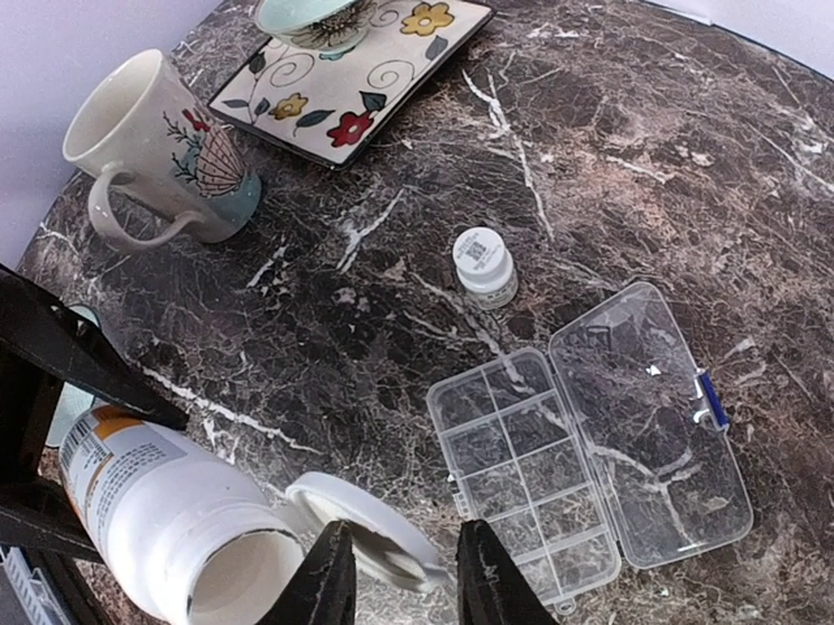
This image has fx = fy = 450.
Operator: If the arm was aimed at the cream mug but stopped at the small white-capped bottle seen at [488, 276], on which side of its target did it miss, right or left?
Robot: Right.
Operator: Suppose the cream mug stays put and the small white-capped bottle seen at [488, 276] gets nudged away from it. Seen from the camera, does the small white-capped bottle seen at [488, 276] slide left or right?
Robot: Right.
Operator: If you pan a magnifier upward starting at the photo's bottom edge, which of the small white-capped bottle seen at [488, 276] or the cream mug does it pass over first?
Robot: The small white-capped bottle.
Operator: If you index the photo as a matrix with rows counted from the top, does the small white-capped bottle seen at [488, 276] sit in an earlier row than the cream mug?
Robot: No.
